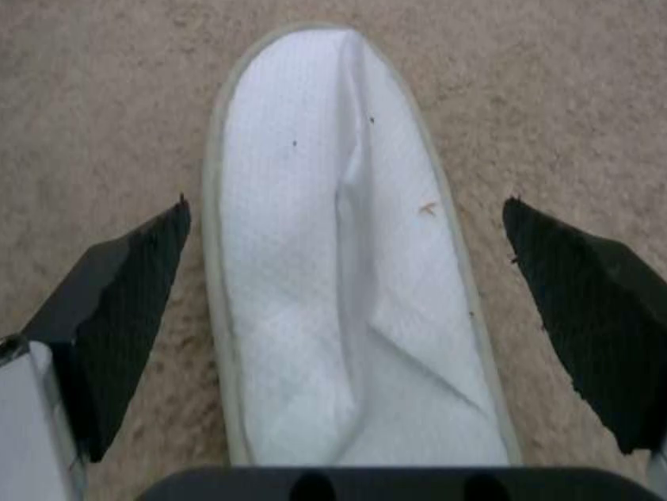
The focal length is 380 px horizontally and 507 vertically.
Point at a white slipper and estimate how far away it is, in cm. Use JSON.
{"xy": [355, 359], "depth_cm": 12.6}
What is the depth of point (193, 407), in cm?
13.6
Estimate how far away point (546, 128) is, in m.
0.22
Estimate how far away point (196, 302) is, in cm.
15.6
